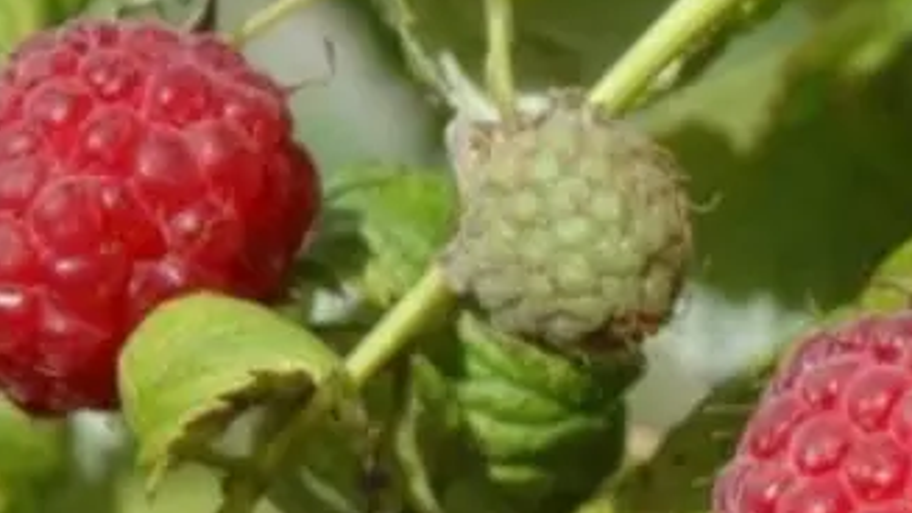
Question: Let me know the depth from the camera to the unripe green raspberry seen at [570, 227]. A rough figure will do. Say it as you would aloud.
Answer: Thirty-one centimetres

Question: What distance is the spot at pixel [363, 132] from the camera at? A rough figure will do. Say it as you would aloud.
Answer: Forty-one centimetres

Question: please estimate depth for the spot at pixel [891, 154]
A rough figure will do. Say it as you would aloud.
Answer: Thirty-seven centimetres

